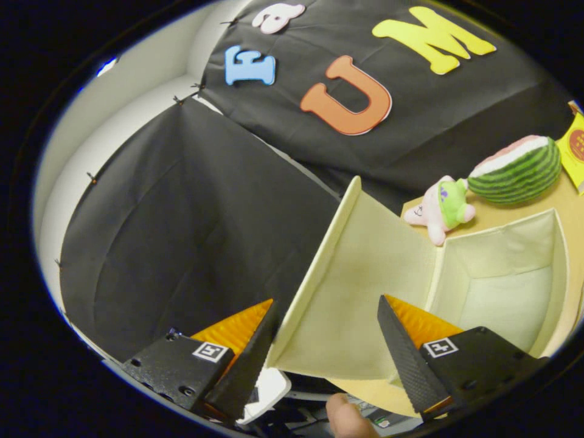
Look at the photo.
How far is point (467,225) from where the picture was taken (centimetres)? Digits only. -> 35.7
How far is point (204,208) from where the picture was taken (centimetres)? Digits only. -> 72.0
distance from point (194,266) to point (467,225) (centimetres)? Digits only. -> 89.7
